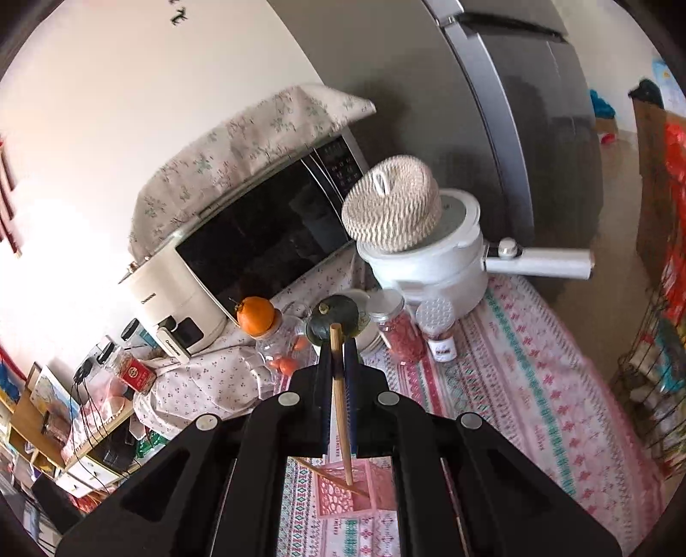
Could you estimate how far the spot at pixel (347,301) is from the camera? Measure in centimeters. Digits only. 51.2
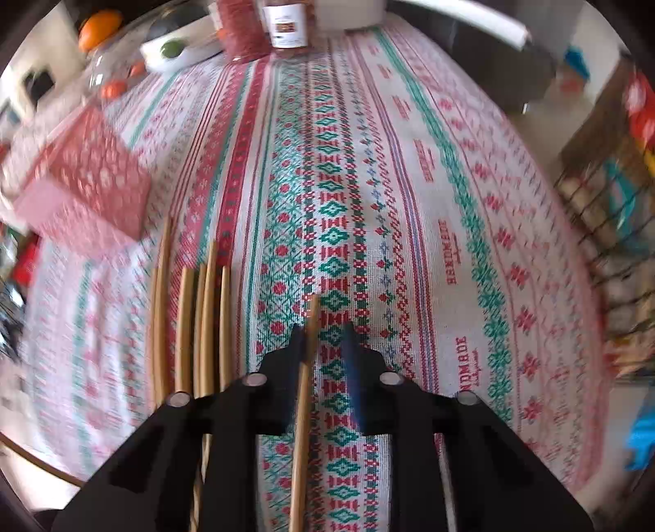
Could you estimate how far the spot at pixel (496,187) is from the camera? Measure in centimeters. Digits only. 14.8
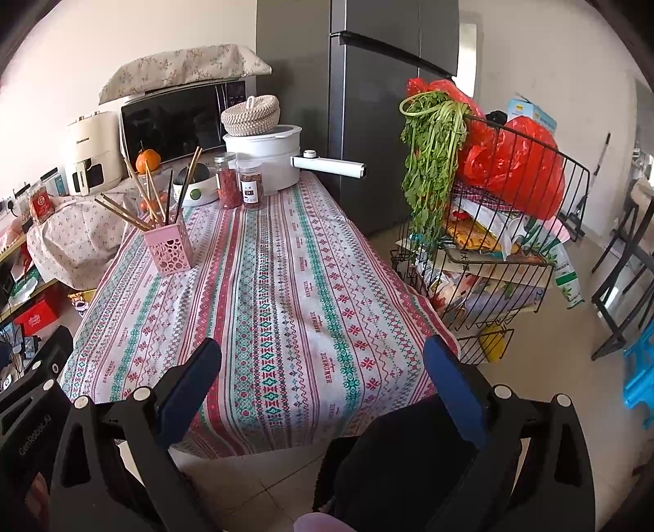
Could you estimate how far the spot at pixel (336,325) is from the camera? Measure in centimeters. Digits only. 33.1
